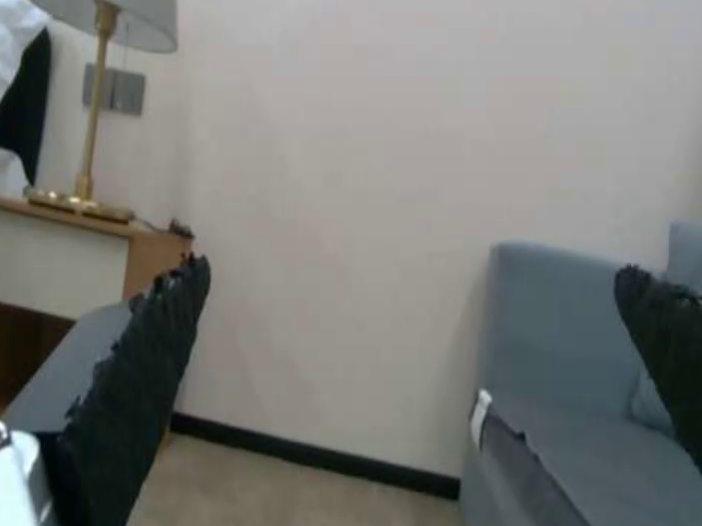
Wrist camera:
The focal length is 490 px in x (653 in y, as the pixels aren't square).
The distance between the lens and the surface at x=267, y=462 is 4.5 ft.
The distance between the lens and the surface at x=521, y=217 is 4.5 ft.
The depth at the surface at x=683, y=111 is 4.4 ft.
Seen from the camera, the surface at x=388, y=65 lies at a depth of 4.6 ft.
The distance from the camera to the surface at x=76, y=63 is 4.8 ft.
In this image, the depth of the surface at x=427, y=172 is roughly 4.6 ft.
